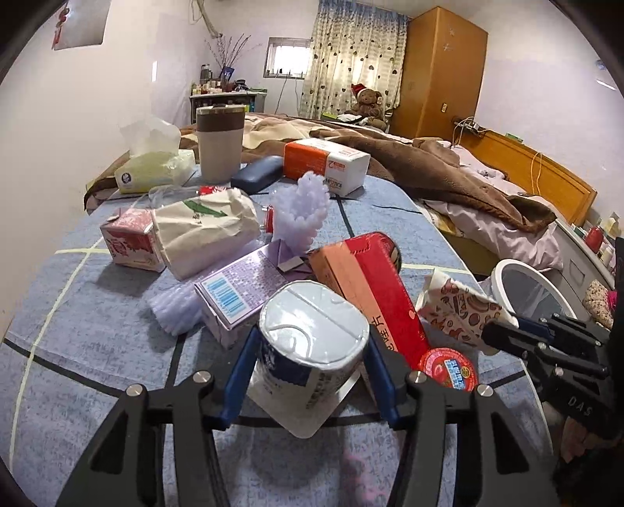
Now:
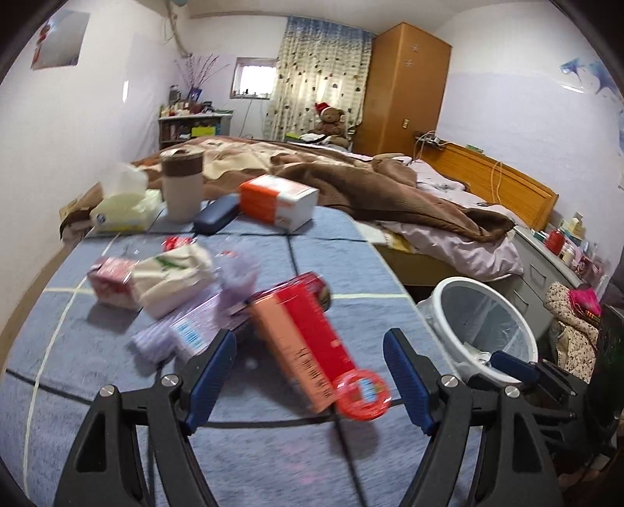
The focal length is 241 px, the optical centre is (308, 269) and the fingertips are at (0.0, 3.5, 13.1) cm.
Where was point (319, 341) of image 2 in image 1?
[395, 308]
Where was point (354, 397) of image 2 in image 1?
[443, 382]
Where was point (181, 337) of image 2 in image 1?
[213, 297]
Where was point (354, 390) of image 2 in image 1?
[443, 373]
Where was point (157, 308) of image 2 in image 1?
[184, 264]
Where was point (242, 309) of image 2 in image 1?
[298, 266]
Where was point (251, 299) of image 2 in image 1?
[308, 255]
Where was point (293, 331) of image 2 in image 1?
[368, 291]
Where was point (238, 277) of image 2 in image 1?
[300, 217]
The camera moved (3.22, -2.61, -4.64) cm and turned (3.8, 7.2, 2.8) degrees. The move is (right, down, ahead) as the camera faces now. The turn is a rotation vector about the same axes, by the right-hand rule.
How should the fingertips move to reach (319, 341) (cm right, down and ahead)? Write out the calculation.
In image 1: (395, 308)
Lens distortion: too large to triangulate
Depth ≈ 20.4 cm
Right of the camera ≈ 0.9 cm
Down from the camera ≈ 6.3 cm
From the fingertips = (right, down, depth) - fingertips = (0.9, 6.3, 20.4) - (0.0, 3.5, 13.1) = (0.9, 2.8, 7.3) cm
Between the fingers? no
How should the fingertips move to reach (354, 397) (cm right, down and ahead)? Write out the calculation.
In image 1: (443, 382)
Lens distortion: too large to triangulate
Depth ≈ 16.0 cm
Right of the camera ≈ 3.4 cm
Down from the camera ≈ 9.6 cm
From the fingertips = (right, down, depth) - fingertips = (3.4, 9.6, 16.0) - (0.0, 3.5, 13.1) = (3.4, 6.1, 2.9) cm
Between the fingers? no
